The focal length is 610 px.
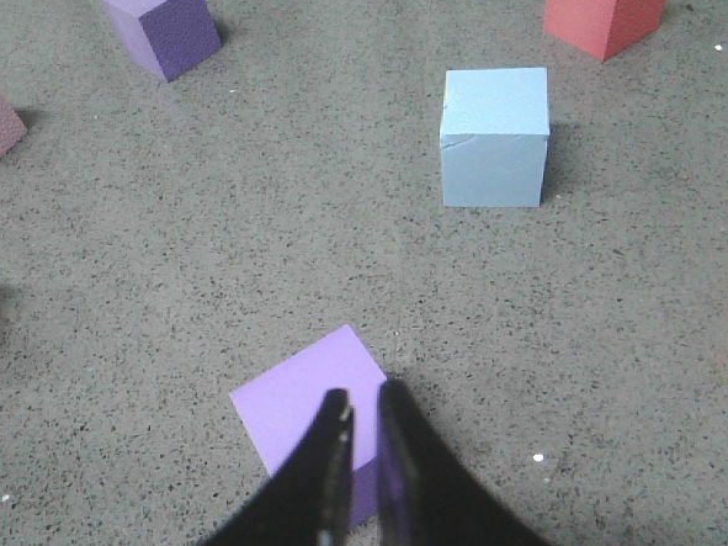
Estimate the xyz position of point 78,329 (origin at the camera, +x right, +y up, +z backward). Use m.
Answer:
(-0.173, -0.034, -0.371)

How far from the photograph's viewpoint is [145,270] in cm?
39.2

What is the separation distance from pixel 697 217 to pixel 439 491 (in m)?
0.34

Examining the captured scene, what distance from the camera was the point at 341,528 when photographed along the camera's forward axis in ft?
0.23

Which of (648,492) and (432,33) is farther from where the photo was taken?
(432,33)

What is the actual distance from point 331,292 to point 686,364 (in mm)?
192

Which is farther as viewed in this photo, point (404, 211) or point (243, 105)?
point (243, 105)

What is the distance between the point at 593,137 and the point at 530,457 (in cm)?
22.8

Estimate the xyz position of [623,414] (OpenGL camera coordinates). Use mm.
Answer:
(126, -69, -297)

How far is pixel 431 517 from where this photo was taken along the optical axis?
0.07 m

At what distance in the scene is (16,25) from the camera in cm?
60.3

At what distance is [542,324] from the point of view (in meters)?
0.33

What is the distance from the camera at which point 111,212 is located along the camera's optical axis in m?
0.43

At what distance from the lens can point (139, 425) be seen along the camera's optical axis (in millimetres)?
327

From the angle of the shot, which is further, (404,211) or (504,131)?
(404,211)

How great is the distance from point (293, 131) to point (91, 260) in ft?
0.55

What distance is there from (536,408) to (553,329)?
0.05 meters

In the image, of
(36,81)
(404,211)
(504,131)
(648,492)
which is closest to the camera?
(648,492)

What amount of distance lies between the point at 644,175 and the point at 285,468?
0.36 meters

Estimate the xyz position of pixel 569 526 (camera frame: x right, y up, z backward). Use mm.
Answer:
(91, -112, -272)

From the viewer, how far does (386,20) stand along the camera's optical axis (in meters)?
0.53

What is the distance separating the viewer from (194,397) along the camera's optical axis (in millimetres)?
333

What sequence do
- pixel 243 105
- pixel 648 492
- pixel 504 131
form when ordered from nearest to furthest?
pixel 648 492 < pixel 504 131 < pixel 243 105
